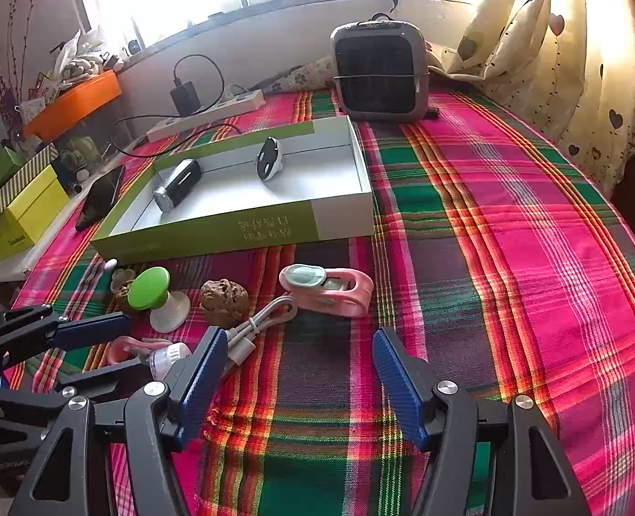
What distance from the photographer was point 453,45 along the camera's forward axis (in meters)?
0.426

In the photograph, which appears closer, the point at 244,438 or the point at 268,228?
the point at 244,438

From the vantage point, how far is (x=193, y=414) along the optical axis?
7.1 cm

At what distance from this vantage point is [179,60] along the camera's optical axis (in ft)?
1.564

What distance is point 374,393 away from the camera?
121 millimetres

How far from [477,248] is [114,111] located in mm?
784

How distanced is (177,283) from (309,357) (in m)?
0.118

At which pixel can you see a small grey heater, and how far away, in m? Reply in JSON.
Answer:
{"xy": [380, 72], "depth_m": 0.273}

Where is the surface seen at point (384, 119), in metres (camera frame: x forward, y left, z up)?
(0.318, -0.086, 0.173)

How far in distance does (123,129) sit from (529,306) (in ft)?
2.725

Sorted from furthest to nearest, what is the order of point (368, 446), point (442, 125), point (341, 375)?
point (442, 125), point (341, 375), point (368, 446)

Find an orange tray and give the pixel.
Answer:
(75, 104)

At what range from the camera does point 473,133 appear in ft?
0.928

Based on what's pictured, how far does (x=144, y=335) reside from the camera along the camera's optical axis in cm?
16.2

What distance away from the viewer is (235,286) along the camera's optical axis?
156 millimetres

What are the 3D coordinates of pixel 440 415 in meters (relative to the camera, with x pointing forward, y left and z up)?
(0.067, -0.036, -0.045)

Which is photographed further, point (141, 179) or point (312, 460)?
point (141, 179)

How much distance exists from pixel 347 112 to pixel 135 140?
574 millimetres

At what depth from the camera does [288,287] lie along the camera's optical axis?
5.87 inches
